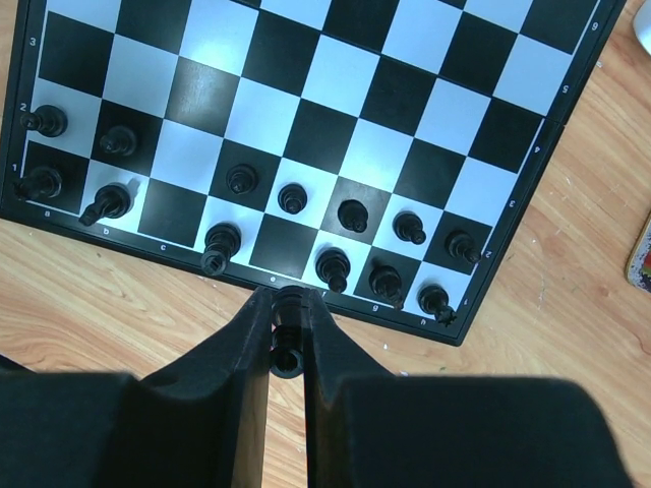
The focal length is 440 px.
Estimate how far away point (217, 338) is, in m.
0.099
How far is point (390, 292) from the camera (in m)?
0.247
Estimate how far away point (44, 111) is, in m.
0.211
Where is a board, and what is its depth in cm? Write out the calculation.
Position in the image: (390, 104)
Edges: (6, 101), (541, 173)
Span in pixels = √((541 - 6)² + (173 - 101)²) = 540 px
Real span ≈ 28.2 cm
Depth = focal length × real span / span in pixels = 440 × 28.2 / 540 = 23.0 cm
